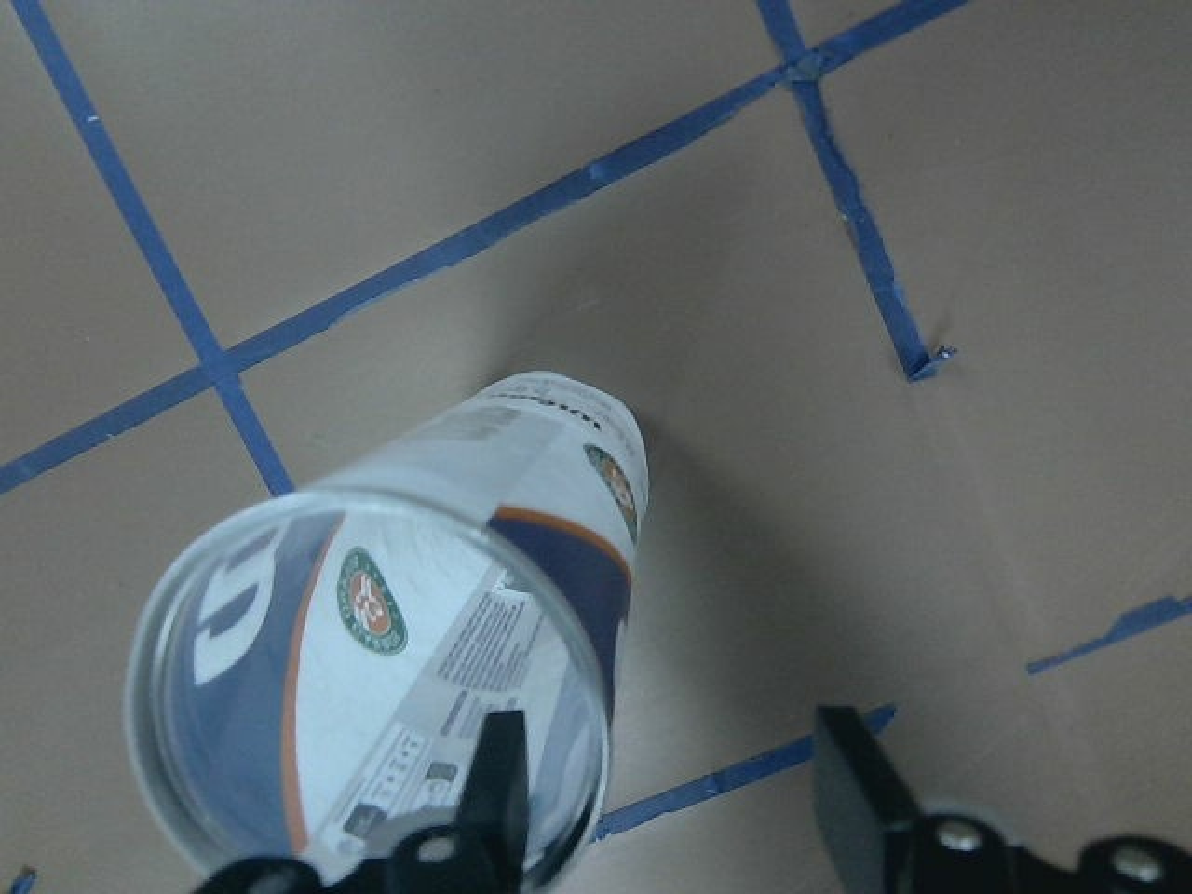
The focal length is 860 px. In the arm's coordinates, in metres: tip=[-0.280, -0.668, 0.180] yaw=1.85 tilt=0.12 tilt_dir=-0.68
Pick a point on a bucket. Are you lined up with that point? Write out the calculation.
Bucket: at (362, 632)
Where the gripper would land: (676, 518)
Offset right in the picture: about -0.079 m
Offset up in the picture: about 0.002 m
Picture right, in the arm's axes = (cos(yaw), sin(yaw)) = (cos(1.85), sin(1.85)) = (-0.276, 0.961)
Picture up, in the arm's axes = (-sin(yaw), cos(yaw)) = (-0.961, -0.276)
Move = offset right * picture right + offset up * picture up = -0.079 * (-0.276, 0.961) + 0.002 * (-0.961, -0.276) = (0.020, -0.076) m
Goal = tip + move = (-0.280, -0.668) + (0.020, -0.076) = (-0.260, -0.744) m
Distance to move = sqrt(0.020^2 + (-0.076)^2) = 0.079 m
Lined up (within 0.02 m)? 0.079 >= 0.02, so no
